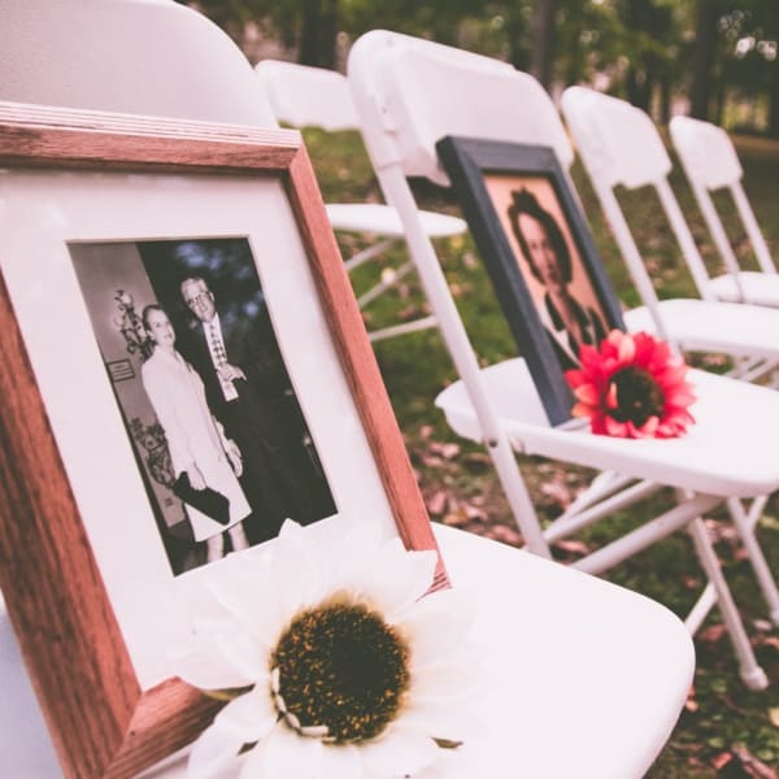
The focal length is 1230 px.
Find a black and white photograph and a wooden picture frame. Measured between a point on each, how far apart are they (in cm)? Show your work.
Black and white photograph: at (203, 394), depth: about 66.6 cm
Wooden picture frame: at (512, 243), depth: about 108.4 cm
Difference in the image plane: about 24.7 cm
Depth difference = 108.4 - 66.6 = 41.8 cm
Straight-line distance = sqrt(difference in the image plane^2 + depth difference^2) = sqrt(24.7^2 + 41.8^2) = 48.6 cm
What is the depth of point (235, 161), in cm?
69.5
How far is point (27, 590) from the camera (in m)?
0.573
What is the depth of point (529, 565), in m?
0.781
